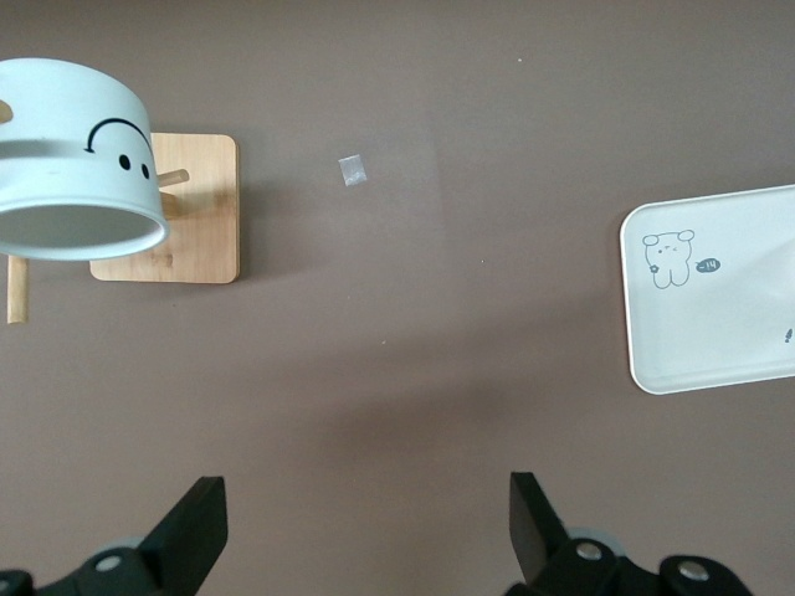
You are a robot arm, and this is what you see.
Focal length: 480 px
(1) Could you work out the full three-part move from my fingertips to the cup near column 75, row 149?
Solution: 159 mm to the left, 134 mm up, 95 mm forward.
(2) How far sideways must you move the gripper to be aligned with the small pale scrap near column 353, row 170?
Solution: 43 mm to the left.
(3) How far in front of the end effector tip, along its axis, is the small pale scrap near column 353, row 170?
Solution: 380 mm.
